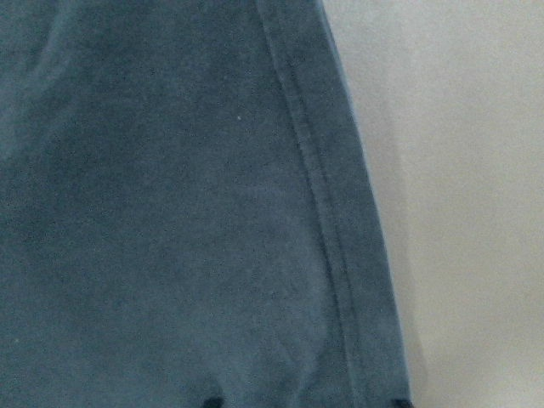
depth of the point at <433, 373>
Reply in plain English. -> The camera sees the point at <433, 373> at a depth of 148 millimetres.
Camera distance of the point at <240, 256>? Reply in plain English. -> Judging by eye, the point at <240, 256> is 149 millimetres from the camera.
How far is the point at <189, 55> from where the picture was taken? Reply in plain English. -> The point at <189, 55> appears at a camera distance of 144 millimetres.
